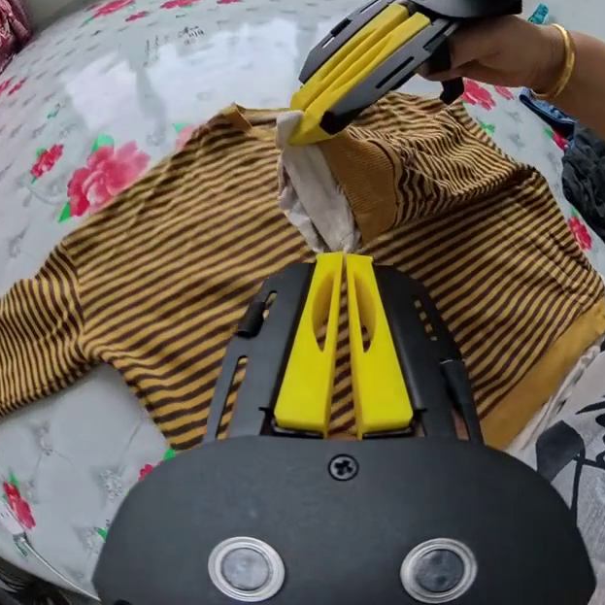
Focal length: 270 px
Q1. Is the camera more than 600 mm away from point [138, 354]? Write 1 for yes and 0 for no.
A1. 0

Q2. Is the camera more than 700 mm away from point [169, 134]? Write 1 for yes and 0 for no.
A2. 0

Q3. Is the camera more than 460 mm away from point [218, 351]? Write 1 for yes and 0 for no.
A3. 0

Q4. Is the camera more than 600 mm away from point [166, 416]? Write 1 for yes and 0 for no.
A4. 0

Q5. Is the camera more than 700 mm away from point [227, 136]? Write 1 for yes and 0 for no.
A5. 0

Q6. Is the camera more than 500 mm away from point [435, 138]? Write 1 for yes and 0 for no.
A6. 0

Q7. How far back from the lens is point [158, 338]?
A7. 261 mm

